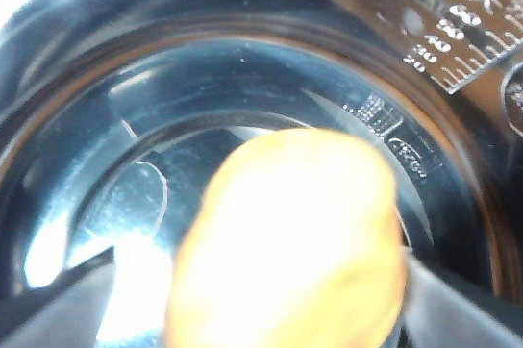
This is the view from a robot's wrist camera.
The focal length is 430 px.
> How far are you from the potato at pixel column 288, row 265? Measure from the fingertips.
Roughly 3.7 centimeters.
